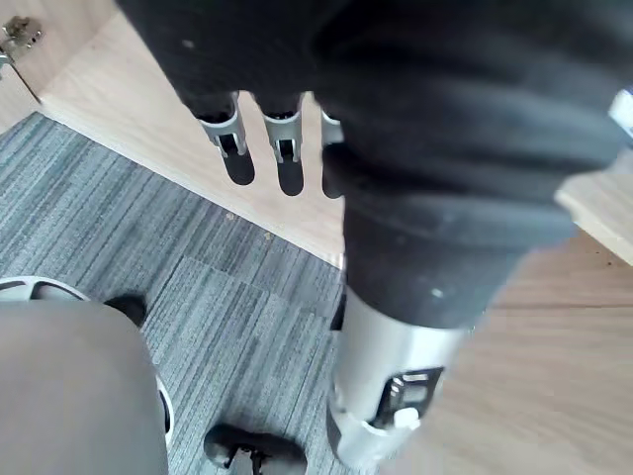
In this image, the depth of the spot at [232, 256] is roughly 60.4 centimeters.
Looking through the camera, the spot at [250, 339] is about 58.5 centimeters away.
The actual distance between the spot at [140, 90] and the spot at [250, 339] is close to 49.7 centimeters.
